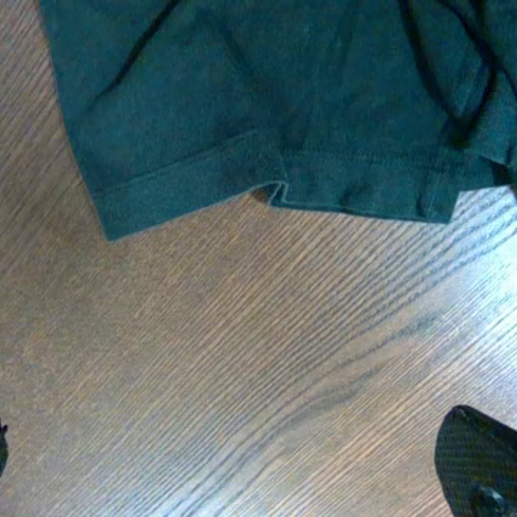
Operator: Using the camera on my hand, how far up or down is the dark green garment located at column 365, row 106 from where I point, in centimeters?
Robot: Up: 4.7 cm.
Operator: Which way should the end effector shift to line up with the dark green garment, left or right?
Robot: Right.
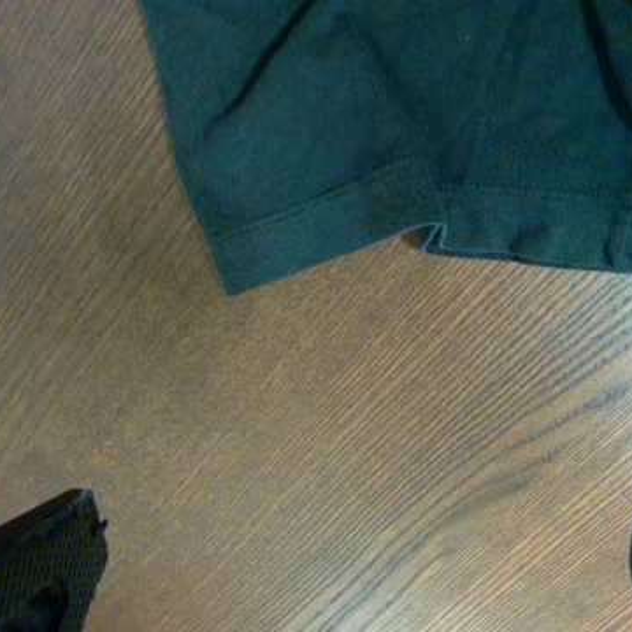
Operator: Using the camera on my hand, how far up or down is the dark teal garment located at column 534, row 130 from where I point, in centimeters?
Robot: Up: 4.7 cm.
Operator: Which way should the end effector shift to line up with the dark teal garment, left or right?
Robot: Right.
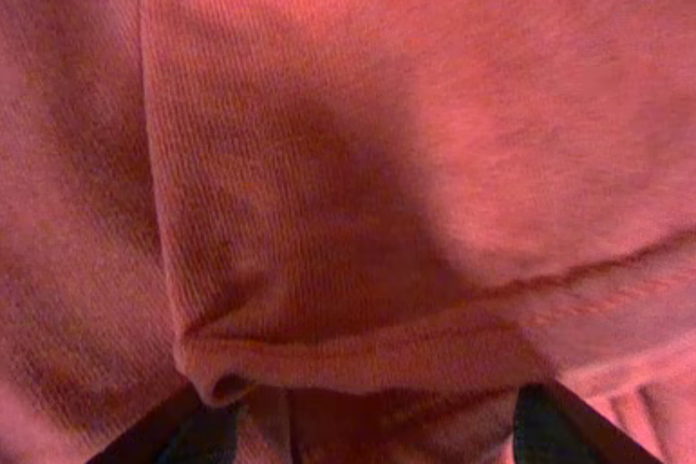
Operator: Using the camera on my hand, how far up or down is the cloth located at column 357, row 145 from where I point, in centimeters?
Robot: Up: 3.8 cm.
